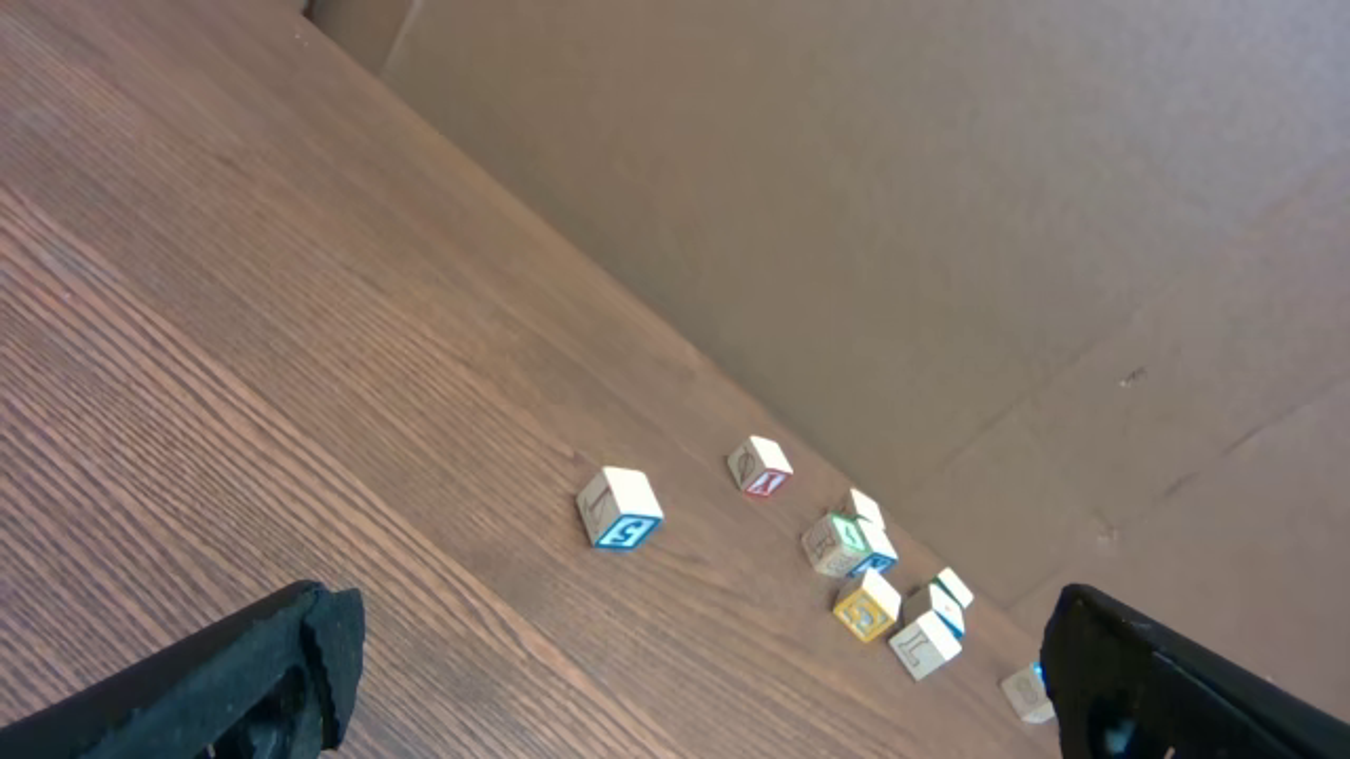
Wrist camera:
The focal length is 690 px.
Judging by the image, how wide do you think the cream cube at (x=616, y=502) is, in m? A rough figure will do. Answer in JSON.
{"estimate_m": 0.04}
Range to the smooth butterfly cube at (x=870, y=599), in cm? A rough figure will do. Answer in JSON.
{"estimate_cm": 44}
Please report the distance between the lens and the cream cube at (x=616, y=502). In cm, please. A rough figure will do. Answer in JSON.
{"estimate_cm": 35}
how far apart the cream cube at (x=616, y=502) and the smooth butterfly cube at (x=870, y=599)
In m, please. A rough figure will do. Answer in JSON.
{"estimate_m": 0.20}
